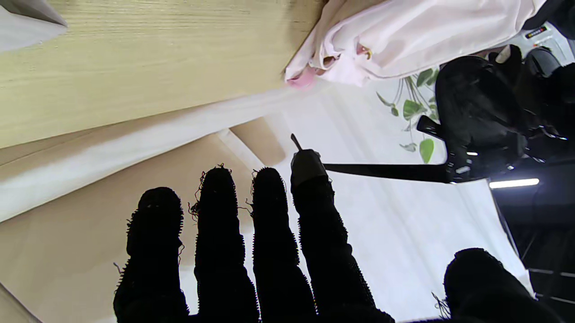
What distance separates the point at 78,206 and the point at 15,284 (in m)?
0.120

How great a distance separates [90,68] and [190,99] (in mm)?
191

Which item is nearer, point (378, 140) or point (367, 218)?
point (367, 218)

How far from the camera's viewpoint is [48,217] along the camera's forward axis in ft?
1.180

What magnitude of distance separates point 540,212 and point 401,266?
3922 mm

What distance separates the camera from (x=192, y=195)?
45.3cm

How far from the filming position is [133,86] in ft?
1.089

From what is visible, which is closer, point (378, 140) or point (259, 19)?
point (259, 19)

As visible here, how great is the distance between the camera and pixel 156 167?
448mm

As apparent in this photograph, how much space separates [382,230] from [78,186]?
67.0 centimetres

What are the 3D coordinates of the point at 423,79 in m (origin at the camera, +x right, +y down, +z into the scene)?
(0.565, -0.330, 0.981)

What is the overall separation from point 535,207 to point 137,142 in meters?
4.508

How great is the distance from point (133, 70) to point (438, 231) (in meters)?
0.921

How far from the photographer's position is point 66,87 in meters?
0.276

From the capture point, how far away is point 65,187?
381mm

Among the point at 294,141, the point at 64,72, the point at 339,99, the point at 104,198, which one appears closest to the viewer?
the point at 64,72

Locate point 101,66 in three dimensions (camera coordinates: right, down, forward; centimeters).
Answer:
(-19.9, -10.5, 26.7)

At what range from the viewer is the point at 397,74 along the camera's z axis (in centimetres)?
54.4

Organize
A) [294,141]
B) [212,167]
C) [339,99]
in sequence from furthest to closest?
[339,99] → [294,141] → [212,167]

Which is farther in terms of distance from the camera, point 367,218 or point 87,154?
point 367,218

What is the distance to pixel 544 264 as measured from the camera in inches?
110.75

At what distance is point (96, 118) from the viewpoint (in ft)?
1.237

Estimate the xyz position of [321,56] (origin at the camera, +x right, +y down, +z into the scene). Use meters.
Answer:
(0.057, -0.154, 0.360)
